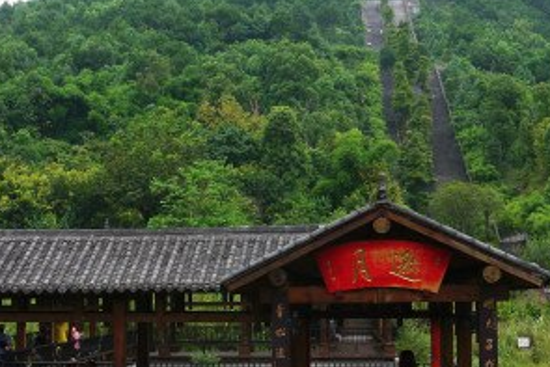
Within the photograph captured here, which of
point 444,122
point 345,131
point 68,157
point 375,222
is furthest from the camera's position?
point 444,122

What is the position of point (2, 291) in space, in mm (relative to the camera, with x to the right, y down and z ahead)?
(-3996, 1587, 15197)

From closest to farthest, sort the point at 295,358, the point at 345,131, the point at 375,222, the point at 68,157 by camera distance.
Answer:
the point at 375,222 → the point at 295,358 → the point at 68,157 → the point at 345,131

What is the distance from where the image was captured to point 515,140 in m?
62.9

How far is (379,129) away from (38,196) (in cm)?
3182

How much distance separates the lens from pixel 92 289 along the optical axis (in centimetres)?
1520

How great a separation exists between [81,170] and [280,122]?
951cm

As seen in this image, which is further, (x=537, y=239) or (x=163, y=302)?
(x=537, y=239)

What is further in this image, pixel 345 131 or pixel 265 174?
pixel 345 131

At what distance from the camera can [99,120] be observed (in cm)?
5851

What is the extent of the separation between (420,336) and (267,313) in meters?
18.9

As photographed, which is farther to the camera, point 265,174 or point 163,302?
point 265,174

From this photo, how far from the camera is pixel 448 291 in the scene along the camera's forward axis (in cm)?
1320

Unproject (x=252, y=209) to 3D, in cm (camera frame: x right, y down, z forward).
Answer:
(-98, 114, 4589)

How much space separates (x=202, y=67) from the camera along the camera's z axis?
6585 centimetres

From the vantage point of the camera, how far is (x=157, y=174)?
4397 cm

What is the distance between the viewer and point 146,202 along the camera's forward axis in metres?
43.6

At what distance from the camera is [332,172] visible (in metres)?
51.5

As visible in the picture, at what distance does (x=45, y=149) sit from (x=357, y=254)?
4206cm

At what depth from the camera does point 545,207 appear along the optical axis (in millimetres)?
50611

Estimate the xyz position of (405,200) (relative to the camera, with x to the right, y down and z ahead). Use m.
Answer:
(6.57, 0.86, 53.64)

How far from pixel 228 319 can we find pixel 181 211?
25.2 meters

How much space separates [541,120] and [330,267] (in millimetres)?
50904
